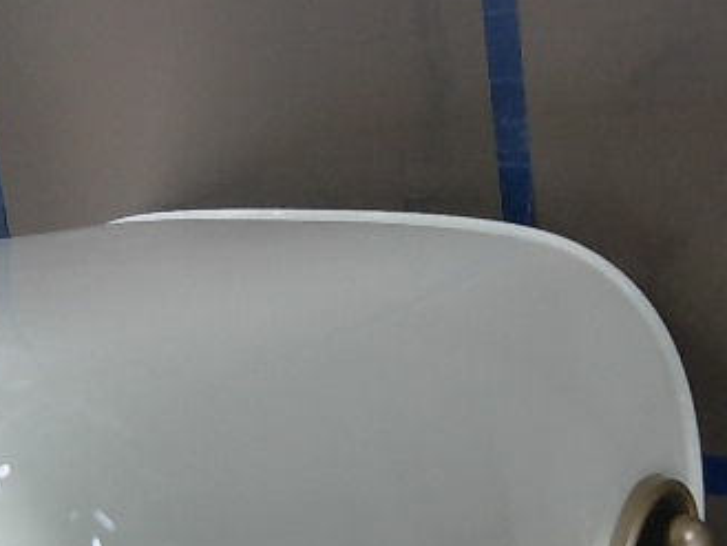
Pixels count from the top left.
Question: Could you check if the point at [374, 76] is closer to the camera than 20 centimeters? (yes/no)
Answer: no

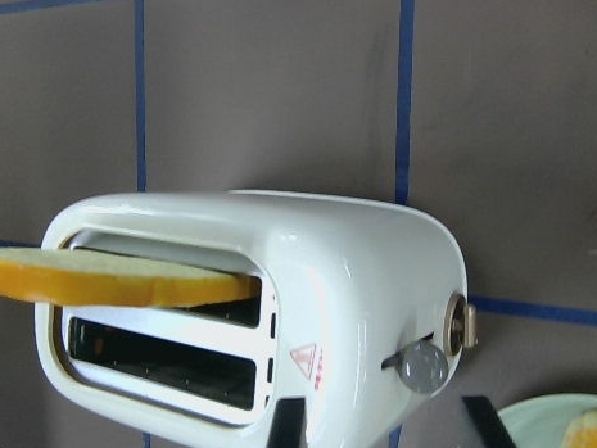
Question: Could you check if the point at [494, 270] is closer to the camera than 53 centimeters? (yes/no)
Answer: yes

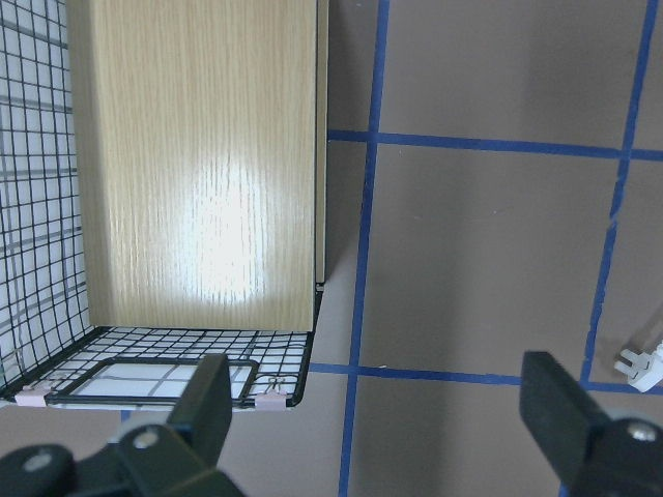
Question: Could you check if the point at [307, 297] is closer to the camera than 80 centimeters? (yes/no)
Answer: yes

